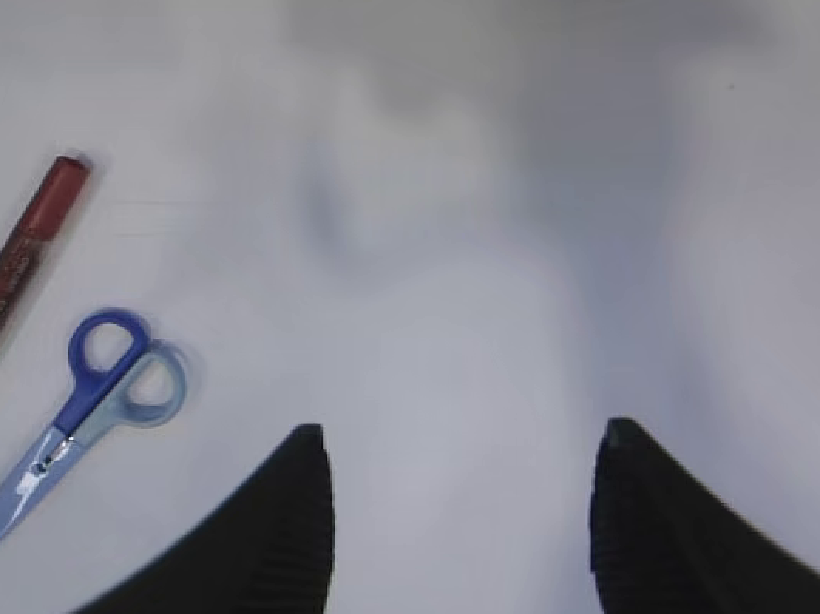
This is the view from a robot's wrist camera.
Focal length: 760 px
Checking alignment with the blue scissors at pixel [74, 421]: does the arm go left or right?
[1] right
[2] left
[2] left
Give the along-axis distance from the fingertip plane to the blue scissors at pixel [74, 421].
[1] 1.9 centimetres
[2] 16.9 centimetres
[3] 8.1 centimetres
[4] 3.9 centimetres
[2] 16.9 centimetres
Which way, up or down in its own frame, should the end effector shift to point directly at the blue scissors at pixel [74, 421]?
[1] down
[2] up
[1] down
